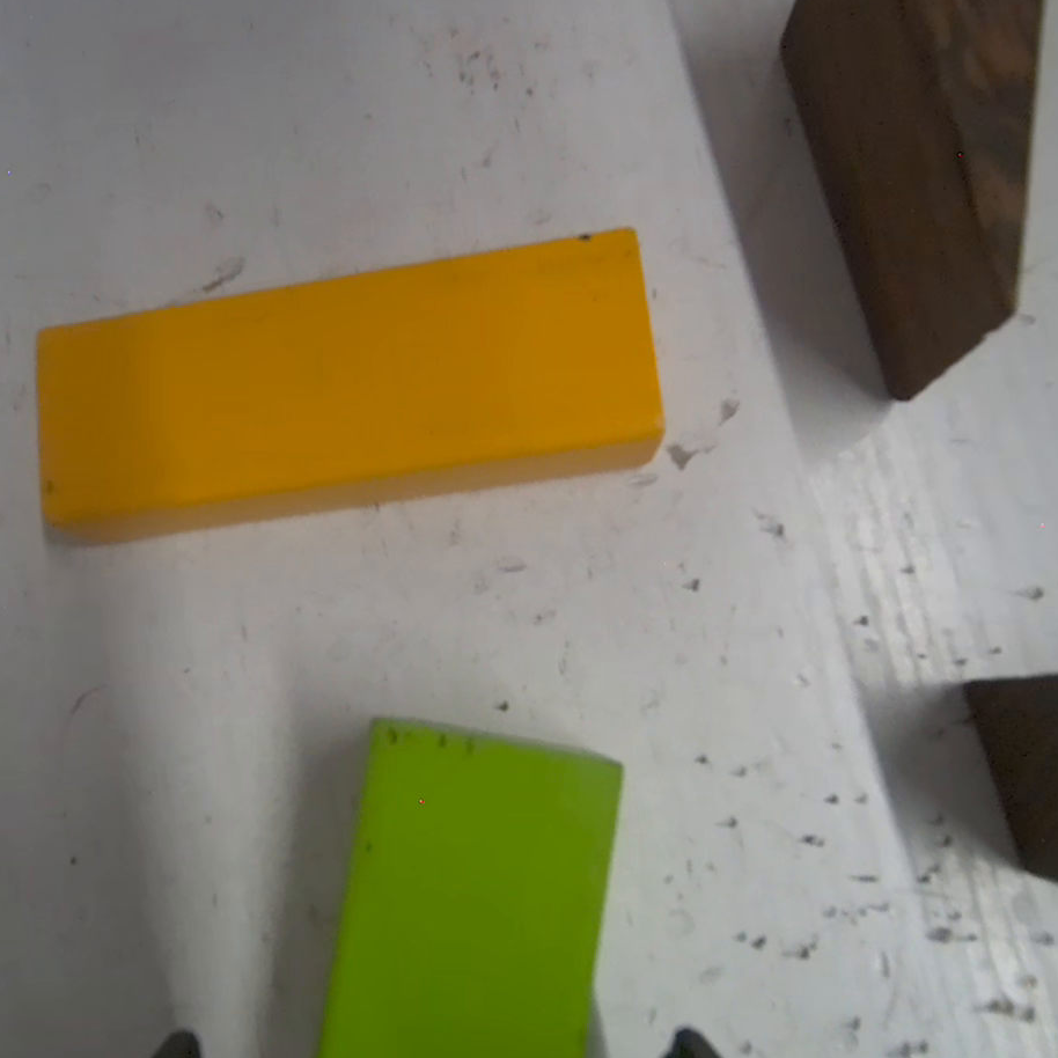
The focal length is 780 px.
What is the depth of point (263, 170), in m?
0.13
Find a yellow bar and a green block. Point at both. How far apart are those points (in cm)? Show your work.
Yellow bar: pixel (344, 386), depth ≈ 11.2 cm
Green block: pixel (453, 1009), depth ≈ 9.2 cm
Gap in the image plane ≈ 7.6 cm
Depth gap = 11.2 − 9.2 = 2.0 cm
Straight-line distance = √(gap in the image plane² + depth gap²) = √(7.6² + 2.0²) = 7.9 cm
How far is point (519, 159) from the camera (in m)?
0.13
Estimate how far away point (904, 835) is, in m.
0.11
